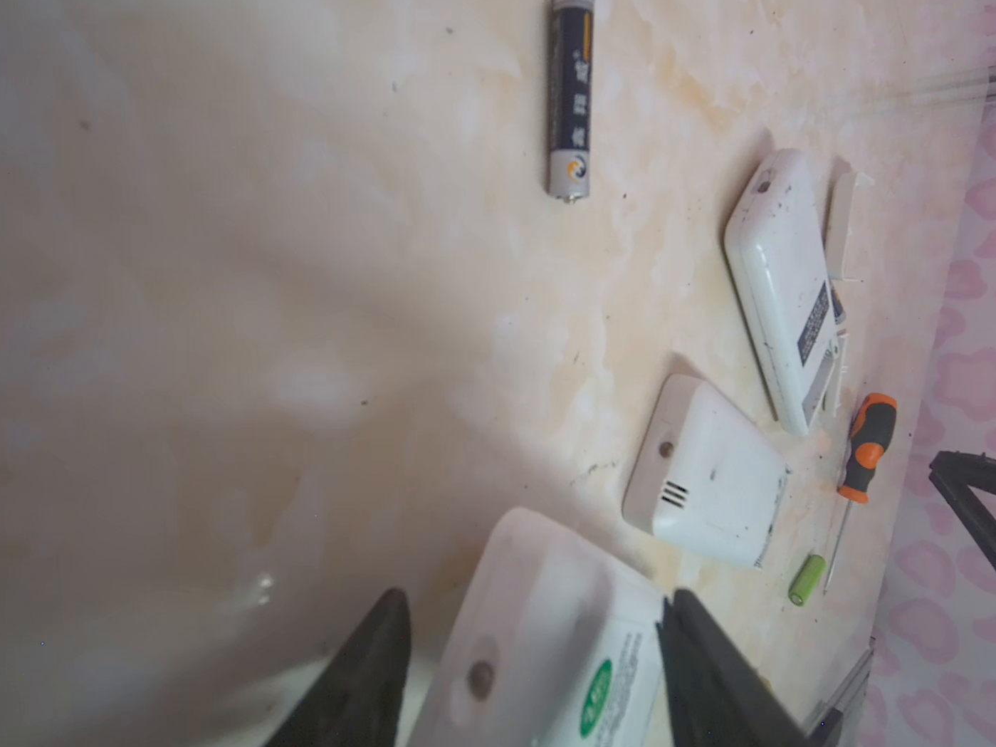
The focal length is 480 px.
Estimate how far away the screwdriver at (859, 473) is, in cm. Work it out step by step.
Actual size ≈ 16.3 cm
Edge pixels: (823, 593), (883, 394)
Apparent size = √((883 - 823)² + (593 - 394)²) = 208 px
Distance = focal length · actual size / apparent size = 480 · 16.3 / 208 = 37.6 cm
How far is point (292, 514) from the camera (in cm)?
8.9
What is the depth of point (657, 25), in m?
0.141
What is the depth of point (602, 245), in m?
0.138
